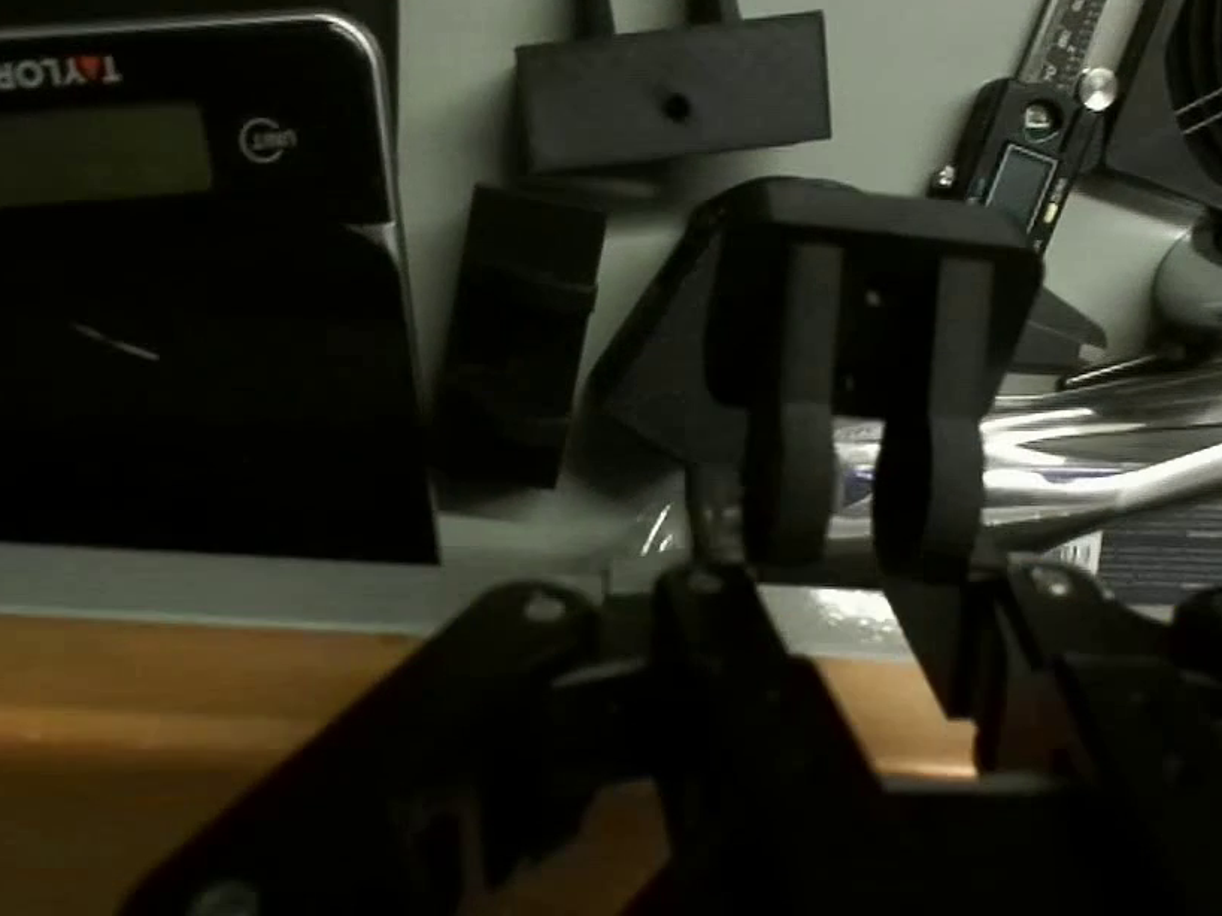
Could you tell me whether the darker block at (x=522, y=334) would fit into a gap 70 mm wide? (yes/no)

yes

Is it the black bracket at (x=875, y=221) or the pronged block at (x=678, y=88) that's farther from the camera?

Farther: the pronged block

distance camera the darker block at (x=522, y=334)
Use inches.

About 11.1 in from the camera.

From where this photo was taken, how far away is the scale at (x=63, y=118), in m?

Depth: 0.254 m.

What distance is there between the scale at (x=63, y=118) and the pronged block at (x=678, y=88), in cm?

Roughly 14.4 cm in a straight line.

